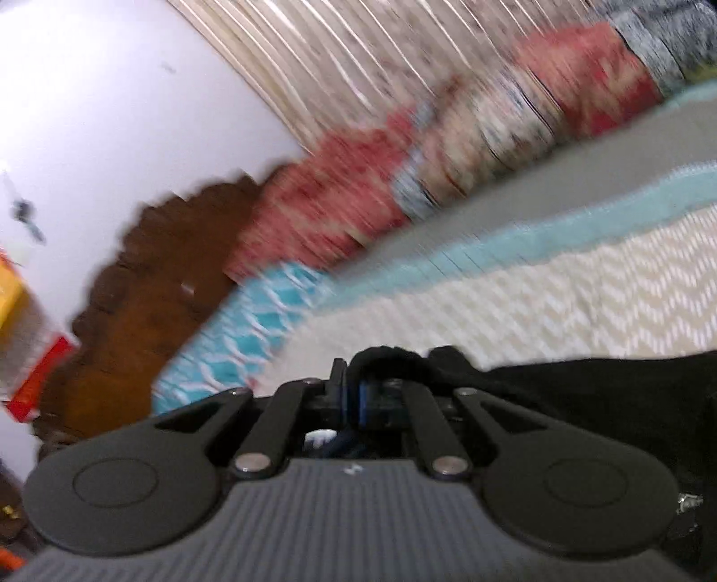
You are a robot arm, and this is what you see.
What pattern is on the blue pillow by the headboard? It has a white wavy lattice pattern on blue.
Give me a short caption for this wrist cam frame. Gripper at black fabric on a bed
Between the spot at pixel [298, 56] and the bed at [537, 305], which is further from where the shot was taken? the spot at pixel [298, 56]
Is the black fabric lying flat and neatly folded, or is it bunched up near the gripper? It's bunched up near the gripper.
